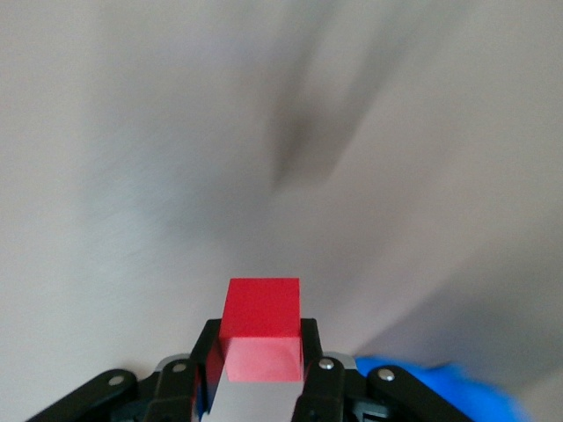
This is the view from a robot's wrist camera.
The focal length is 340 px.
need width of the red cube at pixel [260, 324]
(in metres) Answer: 0.03
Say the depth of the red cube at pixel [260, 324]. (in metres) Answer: 0.15
